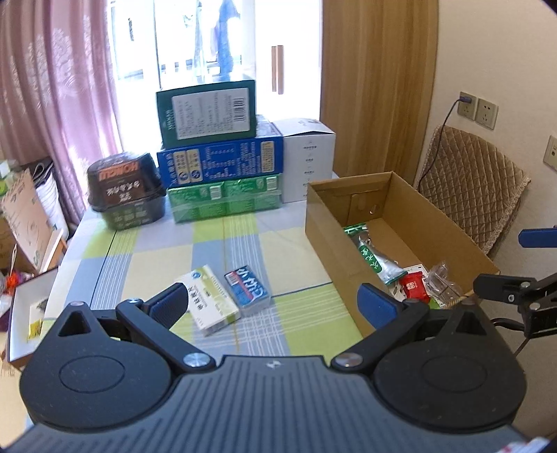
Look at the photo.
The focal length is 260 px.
how far between the surface at (80, 53) and the surface at (431, 31)
(Unit: centimetres) Answer: approximately 170.8 centimeters
How far back from the lens is the surface at (431, 31) (centimetres)? Answer: approximately 62.5 centimeters
Looking at this photo, what's the depth of the surface at (206, 30) (centimetres)? Answer: approximately 157.2 centimeters
Not the pixel distance, the real one: how far is the surface at (310, 343) from the surface at (478, 170) (centimetres)? Answer: approximately 75.1 centimeters
Range to the surface at (478, 170) (centimetres)? Answer: approximately 63.4 centimeters
what is the distance from camera to the surface at (80, 254) minus the distance to the surface at (310, 343)
(Unit: centimetres) Answer: approximately 14.0 centimeters
